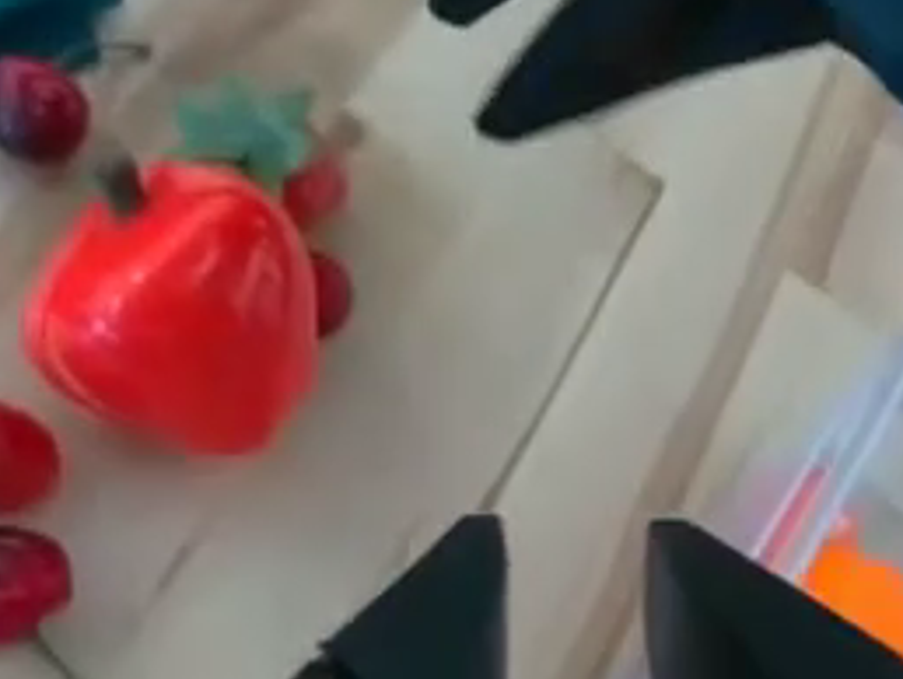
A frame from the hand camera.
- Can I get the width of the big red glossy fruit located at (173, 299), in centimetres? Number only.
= 5.5
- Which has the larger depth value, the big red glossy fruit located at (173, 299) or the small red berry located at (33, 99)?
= small red berry
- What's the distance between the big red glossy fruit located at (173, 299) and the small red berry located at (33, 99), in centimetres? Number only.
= 7.4
